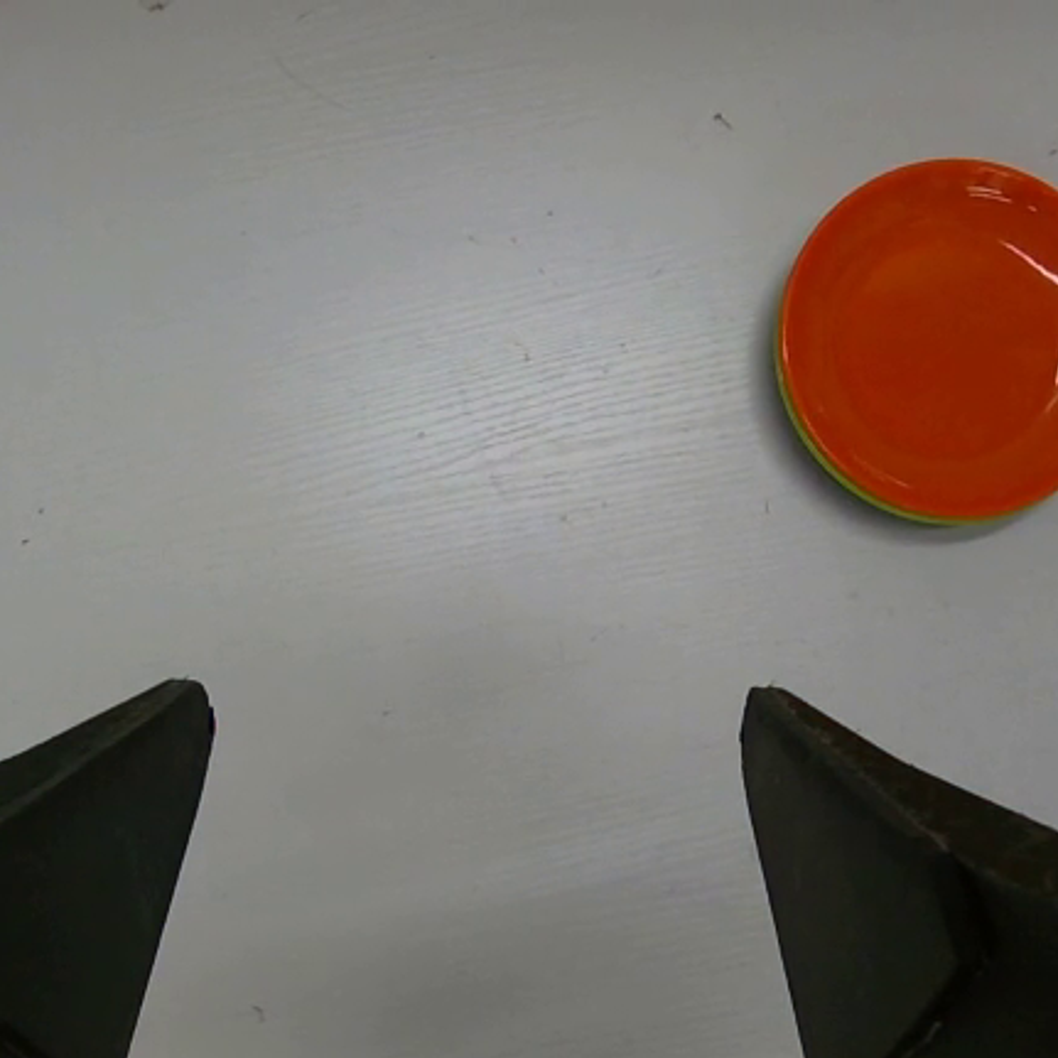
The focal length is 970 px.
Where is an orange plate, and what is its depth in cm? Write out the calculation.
Pixel: (956, 339)
Opposite edges: (956, 160), (956, 521)
Span in the image = 521 - 160 = 361 px
Physical span ≈ 15.3 cm
Distance from the camera = focal length * physical span / span in the image = 970 * 15.3 / 361 = 41.1 cm
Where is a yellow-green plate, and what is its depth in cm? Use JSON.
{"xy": [816, 452], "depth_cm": 40.3}
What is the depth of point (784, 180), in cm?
43.3
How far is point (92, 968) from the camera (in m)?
0.110
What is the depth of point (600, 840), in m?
0.422
